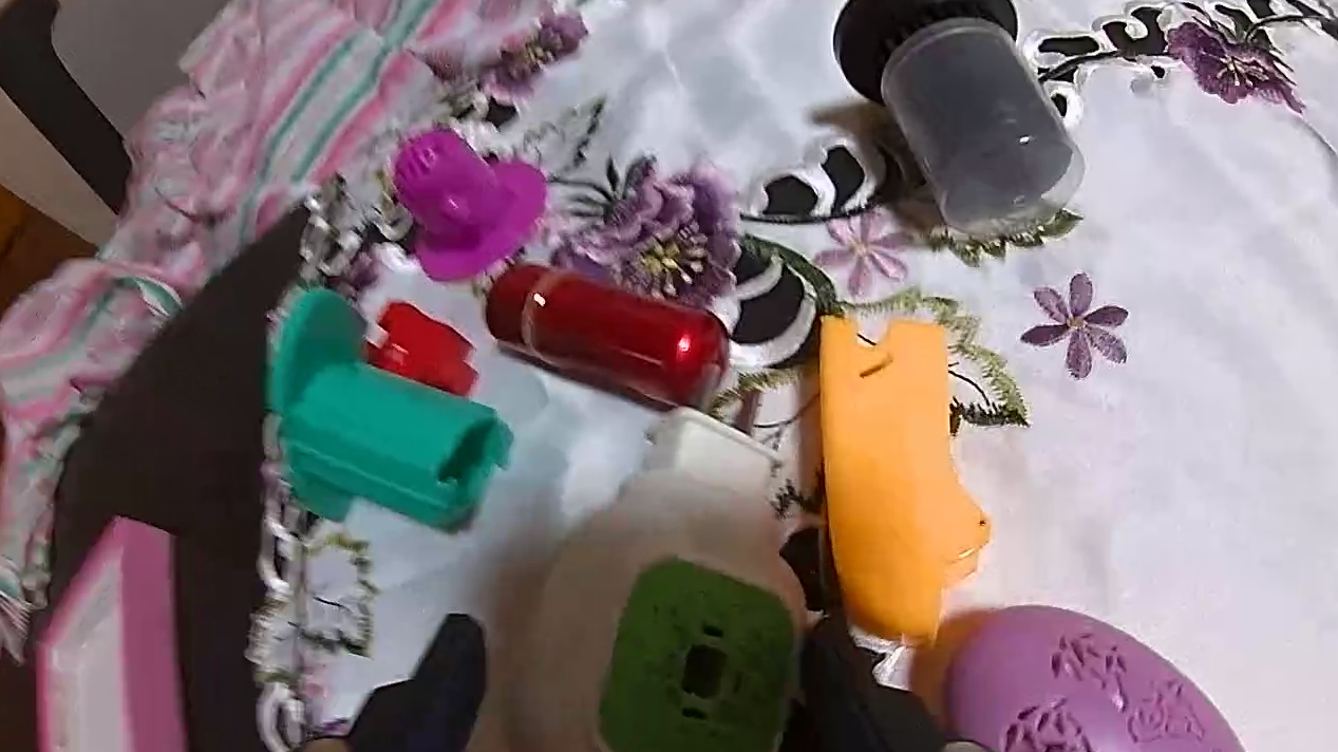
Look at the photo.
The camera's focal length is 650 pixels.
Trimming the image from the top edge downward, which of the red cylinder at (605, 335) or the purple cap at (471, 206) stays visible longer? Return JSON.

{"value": "the red cylinder"}

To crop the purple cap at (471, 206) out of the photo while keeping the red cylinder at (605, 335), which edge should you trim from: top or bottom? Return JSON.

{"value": "top"}

